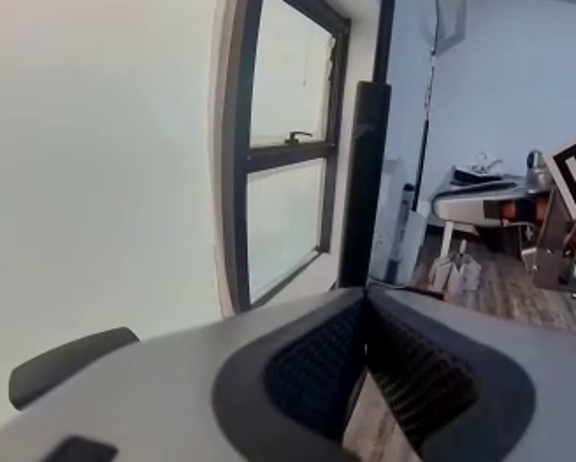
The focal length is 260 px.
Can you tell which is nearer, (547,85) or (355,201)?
(355,201)

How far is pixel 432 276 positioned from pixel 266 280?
1149 mm

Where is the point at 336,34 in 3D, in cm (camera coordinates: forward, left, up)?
(136.1, -25.2, 123.5)

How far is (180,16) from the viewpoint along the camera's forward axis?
73.0 cm

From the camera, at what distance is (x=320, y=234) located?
208.8 cm

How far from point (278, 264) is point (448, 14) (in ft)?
7.592

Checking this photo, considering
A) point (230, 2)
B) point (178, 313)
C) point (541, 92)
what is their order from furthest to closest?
1. point (541, 92)
2. point (178, 313)
3. point (230, 2)

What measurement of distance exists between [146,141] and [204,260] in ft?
1.902

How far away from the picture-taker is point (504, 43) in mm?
1397

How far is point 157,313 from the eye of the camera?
3.588ft

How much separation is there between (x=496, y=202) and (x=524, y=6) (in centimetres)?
277.5

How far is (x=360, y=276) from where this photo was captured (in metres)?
0.335

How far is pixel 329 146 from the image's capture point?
170.2 centimetres

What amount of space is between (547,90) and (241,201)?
2576 mm

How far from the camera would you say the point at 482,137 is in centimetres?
181.5

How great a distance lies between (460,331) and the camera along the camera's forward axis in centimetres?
6.8

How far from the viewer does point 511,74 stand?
147.1 cm

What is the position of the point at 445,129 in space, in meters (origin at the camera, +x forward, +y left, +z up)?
(1.979, -1.404, 0.886)

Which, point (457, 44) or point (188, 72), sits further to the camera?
point (457, 44)

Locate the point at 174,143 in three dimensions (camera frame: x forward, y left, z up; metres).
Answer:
(0.932, 0.421, 0.297)

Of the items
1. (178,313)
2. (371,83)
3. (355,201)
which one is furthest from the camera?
(178,313)

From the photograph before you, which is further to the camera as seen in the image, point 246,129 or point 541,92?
point 541,92

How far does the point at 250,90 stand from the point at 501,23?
2.353 metres
